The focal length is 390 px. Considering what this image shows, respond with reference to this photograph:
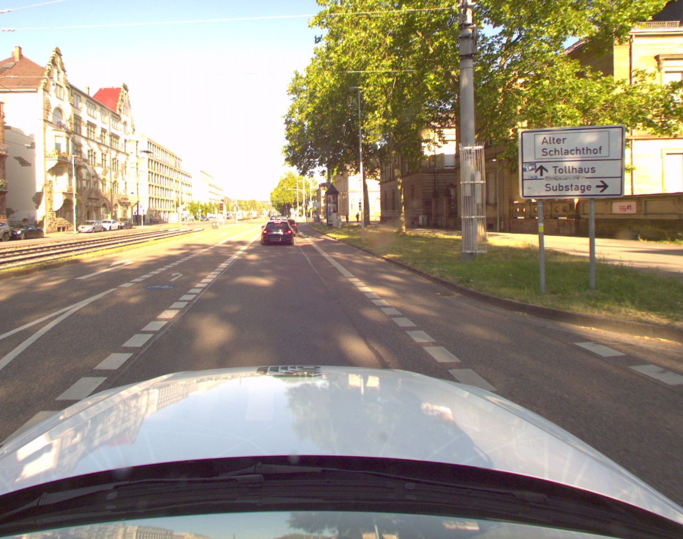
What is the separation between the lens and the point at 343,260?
14358 millimetres

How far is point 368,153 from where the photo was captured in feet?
113

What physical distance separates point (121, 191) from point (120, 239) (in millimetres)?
38461

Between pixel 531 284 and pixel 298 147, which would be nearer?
pixel 531 284

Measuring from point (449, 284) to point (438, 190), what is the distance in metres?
28.5

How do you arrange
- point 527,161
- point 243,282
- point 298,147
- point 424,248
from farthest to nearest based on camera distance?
point 298,147, point 424,248, point 243,282, point 527,161

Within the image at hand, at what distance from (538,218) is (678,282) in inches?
623

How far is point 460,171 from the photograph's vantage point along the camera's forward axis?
11279 mm

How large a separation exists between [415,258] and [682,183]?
16.0m

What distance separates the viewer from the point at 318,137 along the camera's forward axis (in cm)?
3168

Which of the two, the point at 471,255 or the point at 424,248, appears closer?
the point at 471,255

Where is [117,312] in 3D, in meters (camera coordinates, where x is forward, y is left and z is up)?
(6.13, 3.69, -0.72)

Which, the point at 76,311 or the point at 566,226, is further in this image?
the point at 566,226

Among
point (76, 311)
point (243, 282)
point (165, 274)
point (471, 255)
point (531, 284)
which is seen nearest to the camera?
point (76, 311)

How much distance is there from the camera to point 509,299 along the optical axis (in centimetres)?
730

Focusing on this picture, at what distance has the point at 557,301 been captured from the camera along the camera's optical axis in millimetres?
7033

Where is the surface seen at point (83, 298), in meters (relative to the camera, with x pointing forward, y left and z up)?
(7.16, 5.05, -0.59)

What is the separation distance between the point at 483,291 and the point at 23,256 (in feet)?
65.7

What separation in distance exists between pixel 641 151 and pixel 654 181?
1.51 meters

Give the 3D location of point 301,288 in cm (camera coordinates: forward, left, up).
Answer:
(867, 93, -41)

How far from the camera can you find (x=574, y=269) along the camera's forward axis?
30.0ft

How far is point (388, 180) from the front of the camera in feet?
161

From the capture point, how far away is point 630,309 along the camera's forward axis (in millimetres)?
6282
